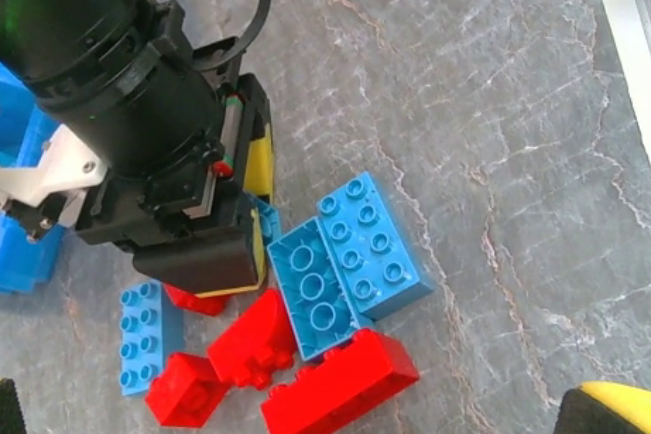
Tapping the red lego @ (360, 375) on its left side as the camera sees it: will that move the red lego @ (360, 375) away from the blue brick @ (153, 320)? yes
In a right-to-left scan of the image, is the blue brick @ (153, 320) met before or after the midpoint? after
